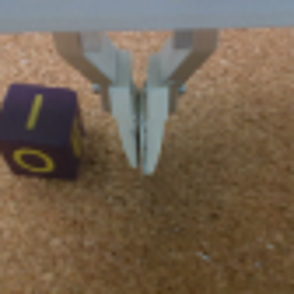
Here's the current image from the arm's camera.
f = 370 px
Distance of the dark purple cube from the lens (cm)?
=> 17.5cm
